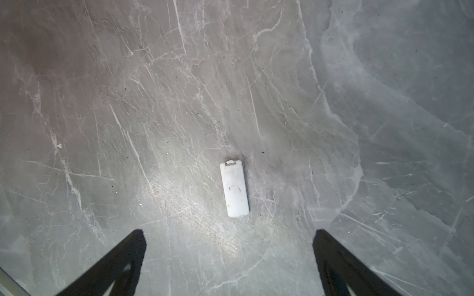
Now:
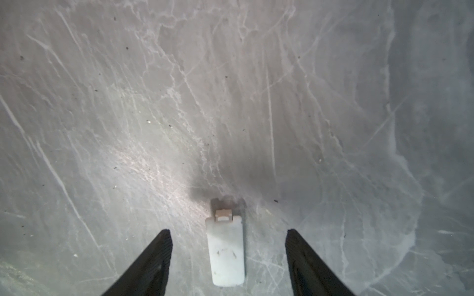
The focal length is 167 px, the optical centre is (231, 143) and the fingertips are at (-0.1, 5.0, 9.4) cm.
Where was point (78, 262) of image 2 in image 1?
[142, 210]
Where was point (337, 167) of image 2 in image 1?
[296, 126]
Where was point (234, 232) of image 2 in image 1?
[238, 171]
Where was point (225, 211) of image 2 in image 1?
[232, 160]
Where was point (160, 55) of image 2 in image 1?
[192, 78]
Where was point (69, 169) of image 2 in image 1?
[142, 146]
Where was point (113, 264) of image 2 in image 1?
[163, 209]
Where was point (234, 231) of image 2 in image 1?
[238, 170]
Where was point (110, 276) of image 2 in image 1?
[161, 218]
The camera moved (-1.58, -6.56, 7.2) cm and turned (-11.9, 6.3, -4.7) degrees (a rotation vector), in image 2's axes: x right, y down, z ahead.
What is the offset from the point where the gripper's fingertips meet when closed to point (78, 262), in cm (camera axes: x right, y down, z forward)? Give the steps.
Same point in image 1: (142, 210)
Lens distortion: small
Without the rotation = (142, 210) rotated by (11.9, -6.3, 4.7) degrees = (119, 167)
Shift in y = 167 − 262 = -95 px
Pixels from centre = 167 − 143 = 24 px
Depth = (focal length × move down − pixels from centre × move ahead) / shift = (167 × (-6.56) − 24 × 7.2) / (-95) = (-1095.52 − 172.8) / (-95) = -1268.32 / (-95) = 13.4 cm
Right of the camera ≈ -12.3 cm
Down from the camera ≈ 9.1 cm
From the fingertips = (right, down, depth) − fingertips = (-12.3, 9.1, 13.4) − (-0.1, 5.0, 9.4) = (-12.2, 4.1, 4.0) cm
Is that point where the fingertips would close? no
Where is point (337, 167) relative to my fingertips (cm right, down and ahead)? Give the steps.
Same point in image 1: (296, 126)
Lens distortion: small
Without the rotation = (296, 126) rotated by (11.9, -6.3, 4.7) degrees = (280, 96)
Shift in y = 96 − 167 = -71 px
Pixels from centre = 96 − 143 = -47 px
Depth = (focal length × move down − pixels from centre × move ahead) / shift = (167 × (-6.56) − (-47) × 7.2) / (-71) = (-1095.52 − (-338.4)) / (-71) = -757.12 / (-71) = 10.7 cm
Right of the camera = (x − centre x) × depth / focal length = (337 − 231) × 10.7 / 167 = 6.8 cm
Down from the camera = (y − centre y) × depth / focal length = (167 − 143) × 10.7 / 167 = 1.5 cm
From the fingertips = (right, down, depth) − fingertips = (6.8, 1.5, 10.7) − (-0.1, 5.0, 9.4) = (6.9, -3.5, 1.3) cm
Is that point where the fingertips would close? no
